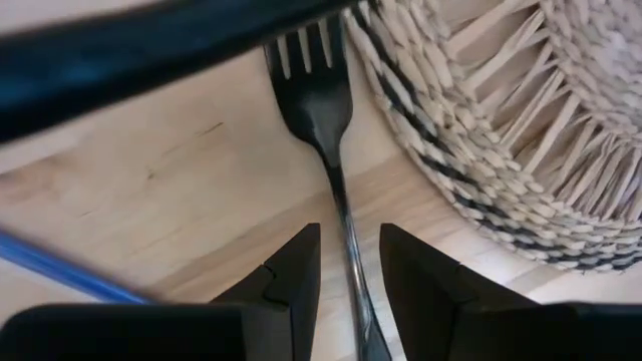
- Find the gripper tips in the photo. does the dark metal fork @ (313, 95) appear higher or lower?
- higher
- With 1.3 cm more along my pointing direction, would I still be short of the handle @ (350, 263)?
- yep
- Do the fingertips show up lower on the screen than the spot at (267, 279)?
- nope
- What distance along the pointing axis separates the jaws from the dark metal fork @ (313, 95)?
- ~20 mm
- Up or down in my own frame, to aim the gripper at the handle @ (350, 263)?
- down
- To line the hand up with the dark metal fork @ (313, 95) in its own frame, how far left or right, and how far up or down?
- left 14 mm and up 46 mm
